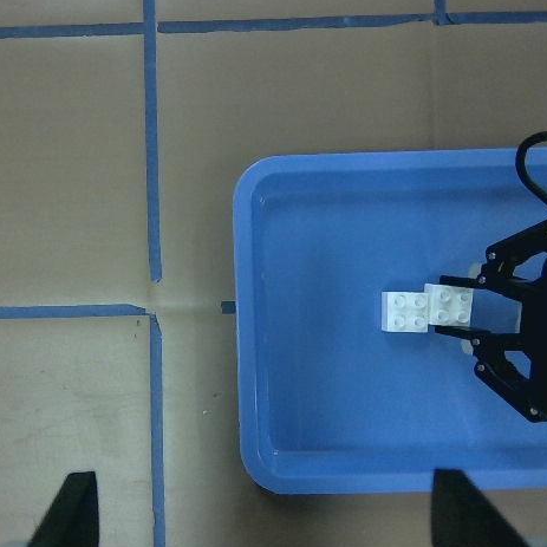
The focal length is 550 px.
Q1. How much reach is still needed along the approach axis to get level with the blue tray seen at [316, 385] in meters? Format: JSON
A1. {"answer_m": 0.293}

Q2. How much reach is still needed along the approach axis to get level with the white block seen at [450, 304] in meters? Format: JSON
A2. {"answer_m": 0.282}

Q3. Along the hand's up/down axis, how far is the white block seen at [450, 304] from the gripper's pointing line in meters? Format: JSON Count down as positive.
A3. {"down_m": -0.006}

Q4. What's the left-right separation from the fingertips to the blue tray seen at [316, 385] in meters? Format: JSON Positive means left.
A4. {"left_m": -0.061}

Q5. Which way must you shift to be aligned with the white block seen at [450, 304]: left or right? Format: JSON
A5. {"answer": "right"}

